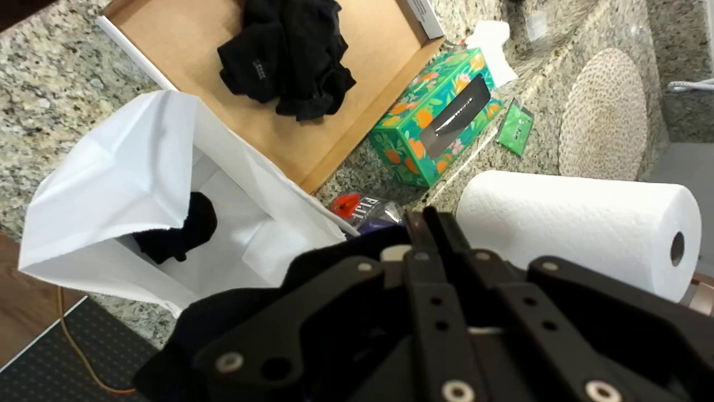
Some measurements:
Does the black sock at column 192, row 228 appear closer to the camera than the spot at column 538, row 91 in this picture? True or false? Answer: True.
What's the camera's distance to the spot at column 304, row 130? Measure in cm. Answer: Its depth is about 61.6 centimetres.
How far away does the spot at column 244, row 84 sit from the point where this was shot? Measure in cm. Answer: I'd estimate 53.3 centimetres.
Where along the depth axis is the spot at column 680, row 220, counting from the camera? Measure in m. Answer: The spot at column 680, row 220 sits about 0.477 metres away.
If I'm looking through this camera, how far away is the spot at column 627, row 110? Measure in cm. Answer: Looks like 94.5 centimetres.
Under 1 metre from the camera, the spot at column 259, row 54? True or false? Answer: True.
